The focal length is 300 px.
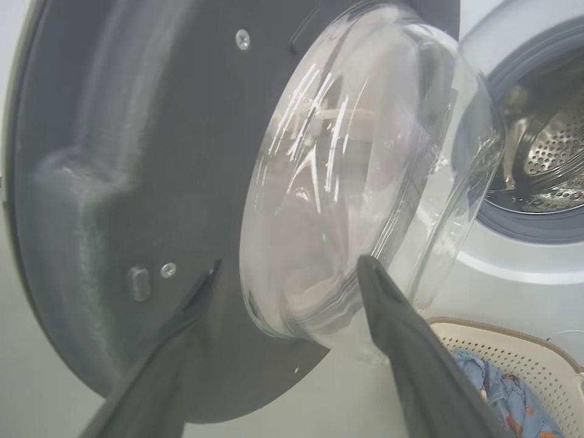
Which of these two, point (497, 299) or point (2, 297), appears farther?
point (2, 297)

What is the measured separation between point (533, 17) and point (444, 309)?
1.591 feet

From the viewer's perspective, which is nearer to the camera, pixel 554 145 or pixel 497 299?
pixel 554 145

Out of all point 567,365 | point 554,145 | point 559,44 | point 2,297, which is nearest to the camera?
point 559,44

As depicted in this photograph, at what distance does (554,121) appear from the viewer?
14.07 inches

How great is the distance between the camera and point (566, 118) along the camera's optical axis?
0.35 m

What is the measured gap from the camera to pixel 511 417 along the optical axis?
450 millimetres

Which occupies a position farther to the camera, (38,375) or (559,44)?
(38,375)

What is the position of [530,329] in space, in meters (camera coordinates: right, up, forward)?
(0.426, -0.198, 0.515)

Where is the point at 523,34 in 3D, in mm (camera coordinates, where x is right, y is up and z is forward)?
(256, 204, 308)

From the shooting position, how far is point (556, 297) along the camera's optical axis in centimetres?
46.4

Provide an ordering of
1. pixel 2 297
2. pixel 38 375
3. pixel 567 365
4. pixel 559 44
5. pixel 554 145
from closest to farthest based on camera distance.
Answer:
pixel 559 44 < pixel 554 145 < pixel 567 365 < pixel 38 375 < pixel 2 297

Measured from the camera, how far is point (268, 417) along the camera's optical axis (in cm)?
52.8

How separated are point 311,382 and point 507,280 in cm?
39.2

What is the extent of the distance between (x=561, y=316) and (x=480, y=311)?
0.12m

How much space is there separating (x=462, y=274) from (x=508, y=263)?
0.07 m

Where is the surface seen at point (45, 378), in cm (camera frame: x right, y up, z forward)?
(-48.2, -31.4, 58.8)

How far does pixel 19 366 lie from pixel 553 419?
978mm

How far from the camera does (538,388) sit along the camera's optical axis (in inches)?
19.24

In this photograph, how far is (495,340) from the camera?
19.59 inches

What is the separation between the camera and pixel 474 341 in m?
0.51

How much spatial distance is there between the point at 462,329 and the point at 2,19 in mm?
1475

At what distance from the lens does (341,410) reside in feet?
1.75
